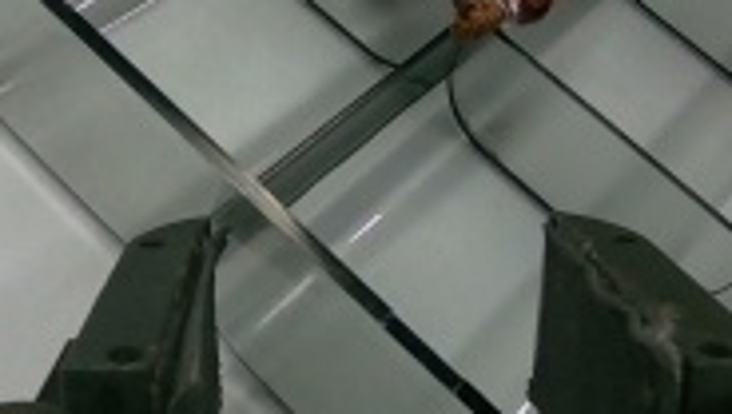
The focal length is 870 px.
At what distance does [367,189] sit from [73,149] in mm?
51

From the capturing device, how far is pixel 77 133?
119 mm

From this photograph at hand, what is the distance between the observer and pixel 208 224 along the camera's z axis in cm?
10.2

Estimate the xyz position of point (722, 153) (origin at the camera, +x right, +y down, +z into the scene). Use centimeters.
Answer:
(7.0, -1.1, 17.6)

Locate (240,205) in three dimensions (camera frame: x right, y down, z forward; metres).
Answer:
(-0.014, 0.000, 0.097)

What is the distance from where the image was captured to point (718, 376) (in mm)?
66

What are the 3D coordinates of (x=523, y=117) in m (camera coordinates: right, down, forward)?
(0.026, -0.015, 0.148)

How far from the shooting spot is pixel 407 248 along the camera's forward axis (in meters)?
0.148

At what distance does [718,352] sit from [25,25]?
8.8 centimetres

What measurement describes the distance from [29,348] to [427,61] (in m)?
0.075

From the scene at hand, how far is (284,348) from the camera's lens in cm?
11.4

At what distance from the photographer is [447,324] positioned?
5.64 inches

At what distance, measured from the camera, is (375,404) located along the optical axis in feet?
0.342

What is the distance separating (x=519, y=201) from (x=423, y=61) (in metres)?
0.036

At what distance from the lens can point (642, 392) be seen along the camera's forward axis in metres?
0.072

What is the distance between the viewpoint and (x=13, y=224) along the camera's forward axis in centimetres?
13.4

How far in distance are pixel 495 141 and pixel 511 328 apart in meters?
0.034

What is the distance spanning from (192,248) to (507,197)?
0.080 m
